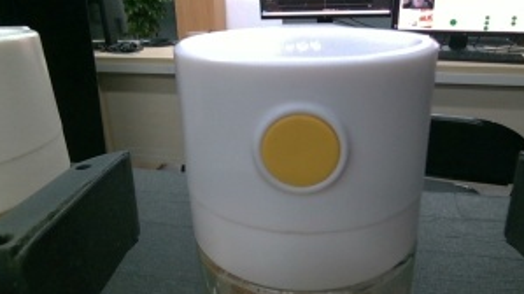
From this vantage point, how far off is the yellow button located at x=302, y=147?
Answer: 7 centimetres.
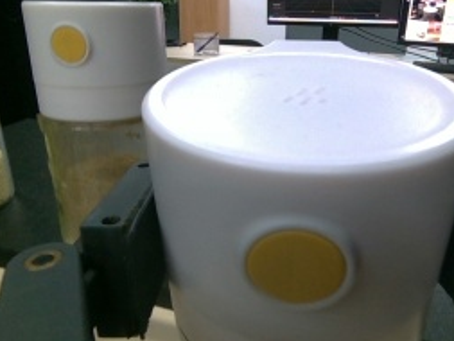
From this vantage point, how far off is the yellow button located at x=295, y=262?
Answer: 6 centimetres.
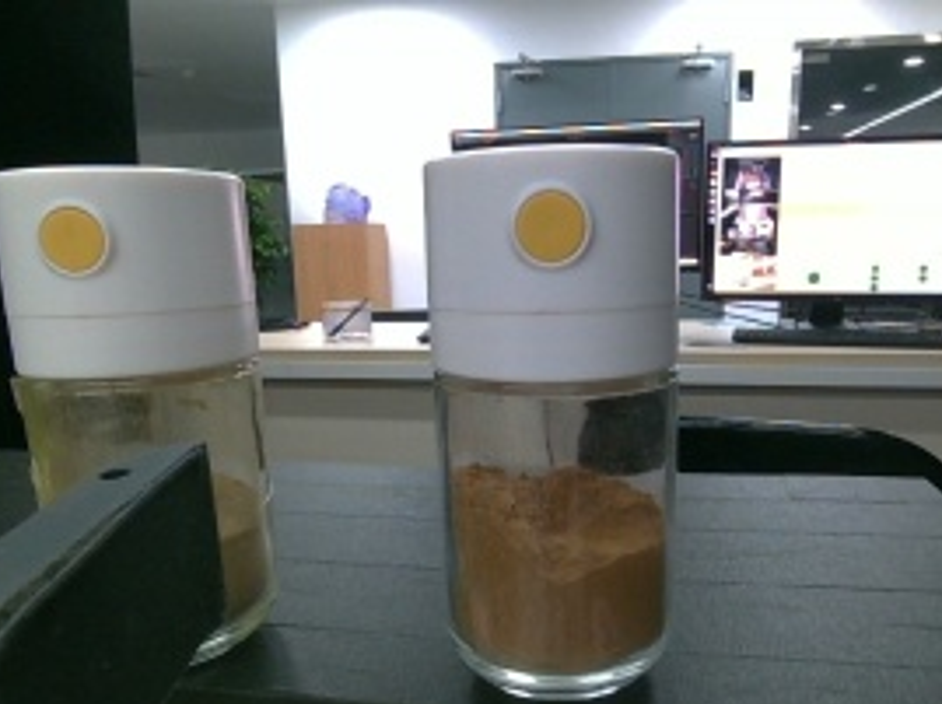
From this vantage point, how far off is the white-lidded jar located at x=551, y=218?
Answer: 15 centimetres.
